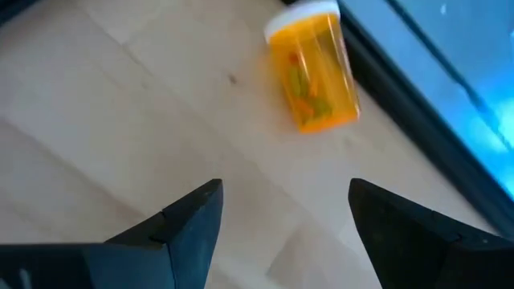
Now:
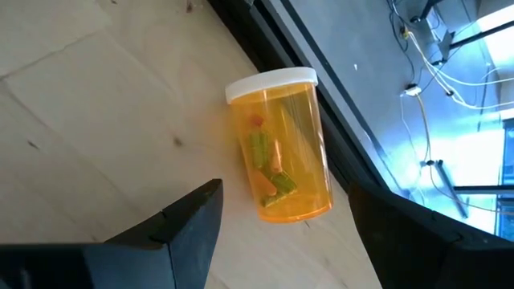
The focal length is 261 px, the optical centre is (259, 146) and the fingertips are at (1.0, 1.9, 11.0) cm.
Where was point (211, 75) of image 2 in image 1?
[253, 21]
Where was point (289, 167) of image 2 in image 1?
[322, 93]
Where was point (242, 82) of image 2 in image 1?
[275, 20]
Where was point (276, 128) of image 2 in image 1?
[307, 58]
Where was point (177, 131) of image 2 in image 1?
[230, 71]
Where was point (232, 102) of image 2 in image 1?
[270, 41]
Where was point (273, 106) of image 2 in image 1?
[302, 38]
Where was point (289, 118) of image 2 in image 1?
[315, 47]
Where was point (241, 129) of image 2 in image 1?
[280, 64]
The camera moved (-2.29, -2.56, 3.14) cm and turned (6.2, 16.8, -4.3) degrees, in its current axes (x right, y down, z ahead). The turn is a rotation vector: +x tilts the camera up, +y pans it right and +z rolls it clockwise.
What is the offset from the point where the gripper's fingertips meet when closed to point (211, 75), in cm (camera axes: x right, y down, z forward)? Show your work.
In image 1: (253, 21)
Lens distortion: small
With the camera's turn undone = (253, 21) rotated by (-6.2, -16.8, 4.3) degrees = (184, 47)
Shift in y = 47 − 75 = -28 px
Pixels from centre = 47 − 146 = -99 px
Depth = (focal length × move down − pixels from centre × move ahead) / shift = (261 × (-2.56) − (-99) × 3.14) / (-28) = (-668.16 − (-310.86)) / (-28) = -357.3 / (-28) = 12.8 cm
Right of the camera = (x − centre x) × depth / focal length = (211 − 259) × 12.8 / 261 = -2.4 cm
Down from the camera = (y − centre y) × depth / focal length = (75 − 146) × 12.8 / 261 = -3.5 cm
Offset = (right, down, depth) − fingertips = (-2.4, -3.5, 12.8) − (1.0, 1.9, 11.0) = (-3.4, -5.4, 1.8) cm
Between the fingers? no
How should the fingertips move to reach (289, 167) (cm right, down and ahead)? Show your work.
In image 1: (322, 93)
Lens distortion: small
With the camera's turn undone = (322, 93) rotated by (-6.2, -16.8, 4.3) degrees = (246, 125)
Shift in x = 246 − 289 = -43 px
Pixels from centre = 246 − 259 = -13 px
Depth = (focal length × move right − pixels from centre × move ahead) / shift = (261 × (-2.29) − (-13) × 3.14) / (-43) = (-597.69 − (-40.82)) / (-43) = -556.87 / (-43) = 13.0 cm
Right of the camera = (x − centre x) × depth / focal length = (289 − 259) × 13.0 / 261 = 1.5 cm
Down from the camera = (y − centre y) × depth / focal length = (167 − 146) × 13.0 / 261 = 1.0 cm
Offset = (right, down, depth) − fingertips = (1.5, 1.0, 13.0) − (1.0, 1.9, 11.0) = (0.5, -0.9, 2.0) cm
Between the fingers? no
